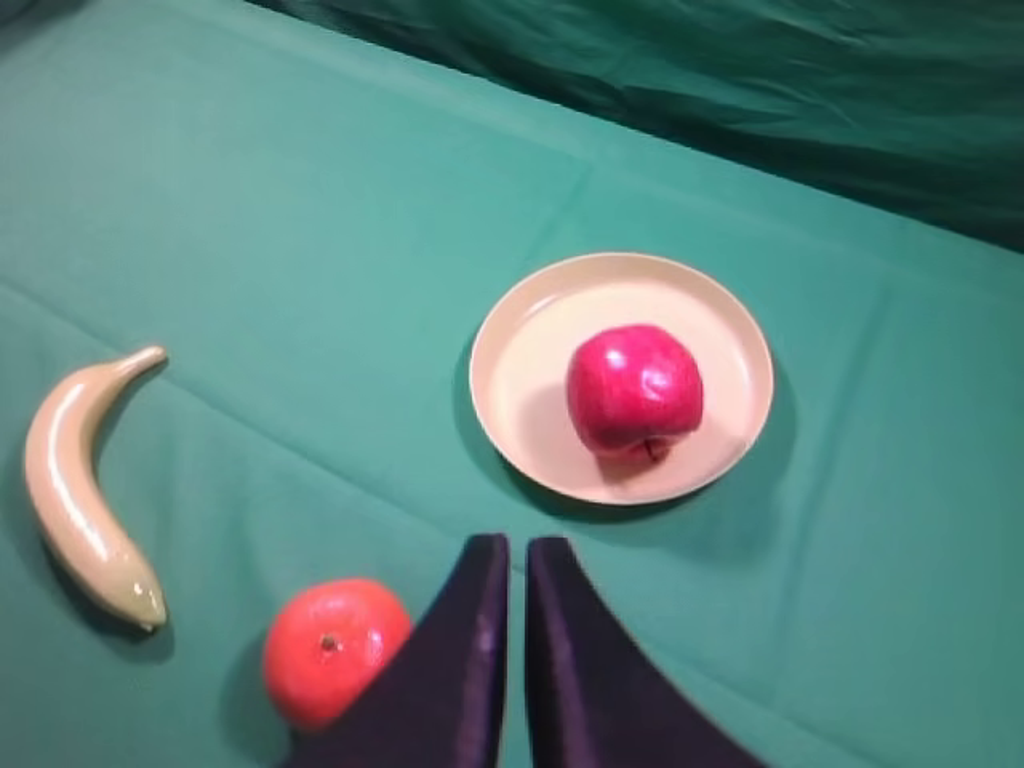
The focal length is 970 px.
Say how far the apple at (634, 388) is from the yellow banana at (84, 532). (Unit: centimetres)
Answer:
26.7 centimetres.
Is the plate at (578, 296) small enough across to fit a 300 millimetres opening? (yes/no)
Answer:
Yes.
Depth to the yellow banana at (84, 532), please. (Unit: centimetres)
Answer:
46.3 centimetres.
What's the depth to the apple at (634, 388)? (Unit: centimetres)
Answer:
44.1 centimetres.
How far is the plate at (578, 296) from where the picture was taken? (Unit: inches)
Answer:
21.7 inches.
